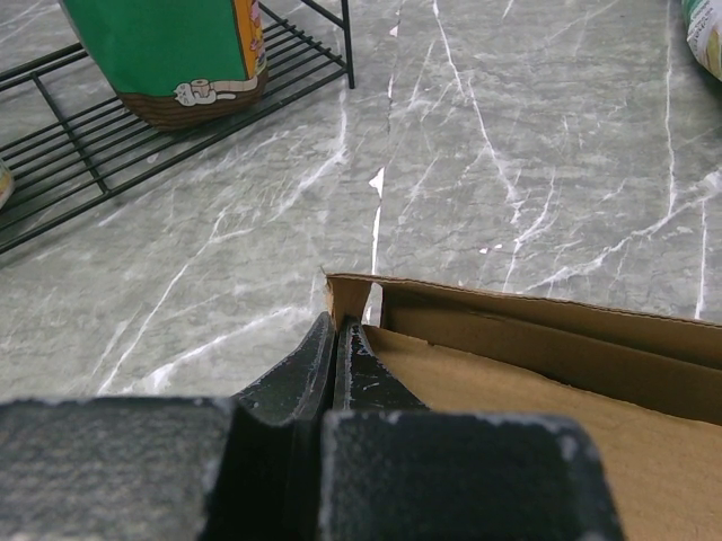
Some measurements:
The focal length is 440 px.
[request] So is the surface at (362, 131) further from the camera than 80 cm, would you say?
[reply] No.
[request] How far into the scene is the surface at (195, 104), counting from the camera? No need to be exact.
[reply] Around 32 cm.
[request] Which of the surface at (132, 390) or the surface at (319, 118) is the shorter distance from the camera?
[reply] The surface at (132, 390).
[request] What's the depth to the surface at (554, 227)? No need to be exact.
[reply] Around 29 cm.
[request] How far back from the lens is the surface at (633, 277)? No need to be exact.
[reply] Around 27 cm.
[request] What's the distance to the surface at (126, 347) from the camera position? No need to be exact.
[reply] Around 26 cm.
